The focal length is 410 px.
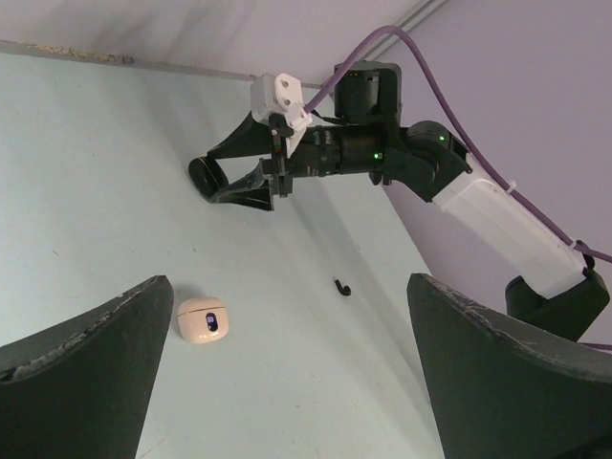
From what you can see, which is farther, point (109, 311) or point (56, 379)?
point (109, 311)

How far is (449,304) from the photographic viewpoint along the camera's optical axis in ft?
0.368

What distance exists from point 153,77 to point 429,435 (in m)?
0.656

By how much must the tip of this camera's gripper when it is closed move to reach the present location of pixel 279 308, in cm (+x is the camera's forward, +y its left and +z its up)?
(36.9, 2.7, -8.0)

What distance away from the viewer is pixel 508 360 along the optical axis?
0.080m

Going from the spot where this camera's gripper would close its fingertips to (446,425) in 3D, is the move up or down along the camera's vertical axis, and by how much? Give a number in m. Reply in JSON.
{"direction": "down", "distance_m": 0.034}

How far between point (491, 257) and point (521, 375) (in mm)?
903

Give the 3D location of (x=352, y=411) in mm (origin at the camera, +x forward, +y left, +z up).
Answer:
(532, -59, -235)

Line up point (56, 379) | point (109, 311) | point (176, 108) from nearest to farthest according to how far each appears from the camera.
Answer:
point (56, 379), point (109, 311), point (176, 108)

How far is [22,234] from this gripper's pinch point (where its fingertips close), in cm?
29.0

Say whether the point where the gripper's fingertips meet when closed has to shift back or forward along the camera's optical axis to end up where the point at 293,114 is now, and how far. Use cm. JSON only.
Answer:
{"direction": "forward", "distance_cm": 23.3}

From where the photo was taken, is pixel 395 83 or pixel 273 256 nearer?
pixel 395 83

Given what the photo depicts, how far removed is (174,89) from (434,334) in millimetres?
535

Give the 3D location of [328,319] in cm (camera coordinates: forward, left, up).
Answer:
(58.1, -3.1, -12.7)

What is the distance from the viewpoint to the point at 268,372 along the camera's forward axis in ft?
1.502

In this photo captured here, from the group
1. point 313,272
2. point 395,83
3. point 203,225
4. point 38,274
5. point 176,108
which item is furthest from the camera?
point 313,272

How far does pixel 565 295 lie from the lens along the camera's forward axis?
1.489 feet

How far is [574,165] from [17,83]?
88.9cm

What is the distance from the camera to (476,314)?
104 millimetres

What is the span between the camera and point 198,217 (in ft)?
1.585

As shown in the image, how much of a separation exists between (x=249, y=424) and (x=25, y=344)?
1.210 feet

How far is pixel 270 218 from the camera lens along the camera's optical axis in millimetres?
585

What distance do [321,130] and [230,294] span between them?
0.687 feet

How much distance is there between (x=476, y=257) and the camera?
918 millimetres

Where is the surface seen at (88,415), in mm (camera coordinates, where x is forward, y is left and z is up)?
(89, 49, -41)

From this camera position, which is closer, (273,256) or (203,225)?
(203,225)

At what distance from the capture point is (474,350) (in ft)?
0.310
